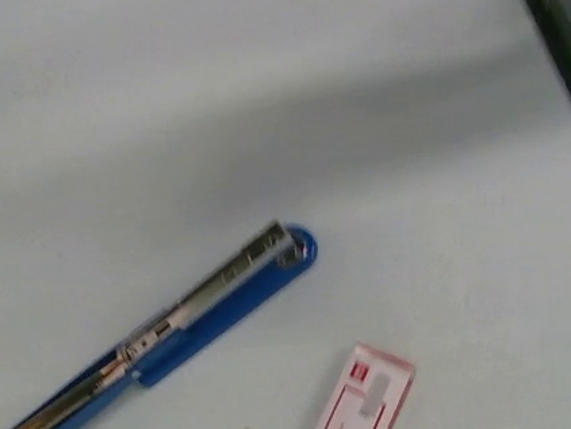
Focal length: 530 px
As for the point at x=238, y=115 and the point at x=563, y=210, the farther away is the point at x=238, y=115.
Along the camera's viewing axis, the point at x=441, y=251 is 12.8 inches out.
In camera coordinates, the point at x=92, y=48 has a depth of 16.9 inches.
